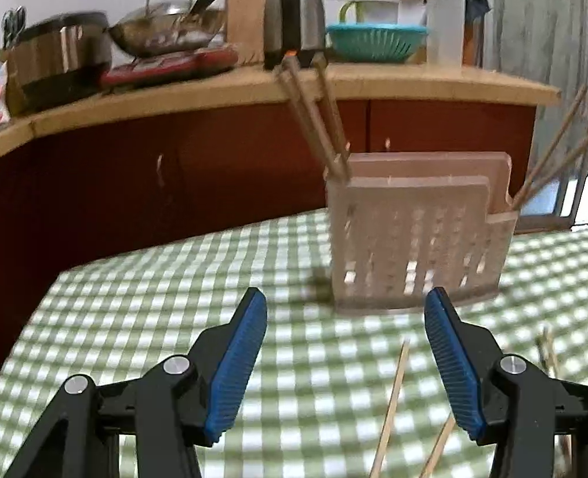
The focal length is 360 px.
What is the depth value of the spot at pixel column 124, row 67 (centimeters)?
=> Approx. 69.6 centimeters
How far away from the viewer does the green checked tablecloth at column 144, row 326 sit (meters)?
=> Approx. 0.355 meters
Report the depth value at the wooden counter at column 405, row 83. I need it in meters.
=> Approx. 0.556 meters
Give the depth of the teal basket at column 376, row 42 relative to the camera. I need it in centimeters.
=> Approx. 77.9 centimeters
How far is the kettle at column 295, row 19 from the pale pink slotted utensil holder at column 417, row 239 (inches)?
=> Approx. 22.7 inches
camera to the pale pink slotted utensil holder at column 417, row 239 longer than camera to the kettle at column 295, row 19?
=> No
